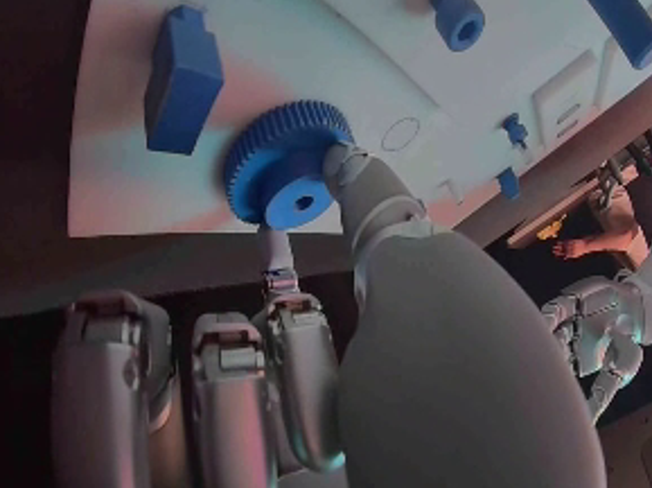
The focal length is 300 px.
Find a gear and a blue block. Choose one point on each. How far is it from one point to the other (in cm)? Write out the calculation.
Gear: pixel (287, 163), depth ≈ 11.3 cm
Blue block: pixel (183, 75), depth ≈ 5.0 cm
Difference across the image ≈ 0.9 cm
Depth difference = 11.3 - 5.0 = 6.3 cm
Straight-line distance = √(difference across the image² + depth difference²) = √(0.9² + 6.3²) = 6.4 cm
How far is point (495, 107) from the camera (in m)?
0.167
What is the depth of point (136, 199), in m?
0.104
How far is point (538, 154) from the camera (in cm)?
28.6
